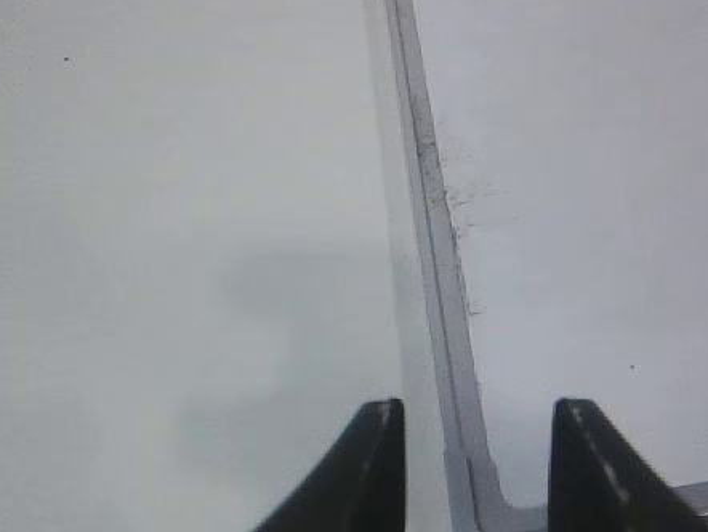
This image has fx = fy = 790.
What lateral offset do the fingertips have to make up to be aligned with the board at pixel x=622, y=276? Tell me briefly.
From here, 0.071m to the right.
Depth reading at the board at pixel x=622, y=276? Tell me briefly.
Maybe 0.368m.
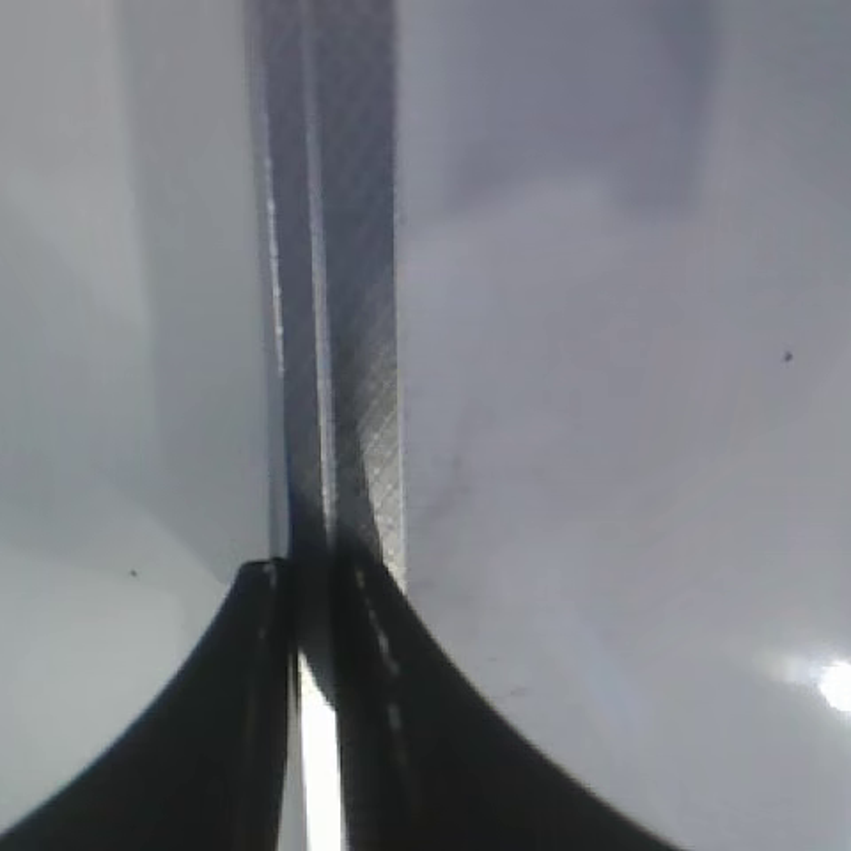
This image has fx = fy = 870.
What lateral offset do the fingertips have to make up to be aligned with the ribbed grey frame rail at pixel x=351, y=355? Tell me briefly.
From here, 0.005m to the right.
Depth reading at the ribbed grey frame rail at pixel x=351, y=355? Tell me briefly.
Maybe 0.120m.
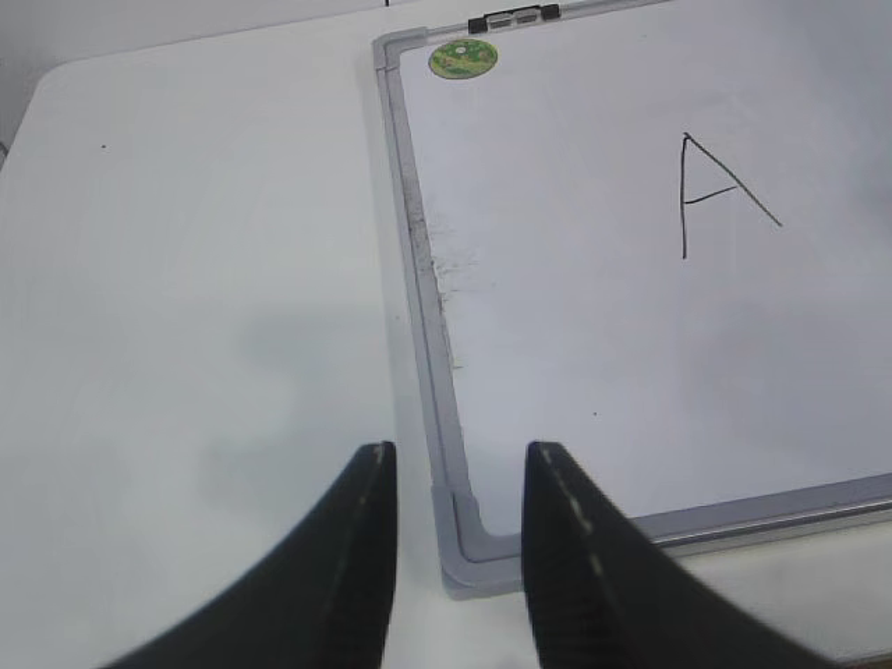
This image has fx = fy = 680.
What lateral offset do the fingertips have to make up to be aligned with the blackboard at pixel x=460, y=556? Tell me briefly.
From here, 0.003m to the right.
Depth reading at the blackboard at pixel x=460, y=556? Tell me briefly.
Maybe 0.300m.
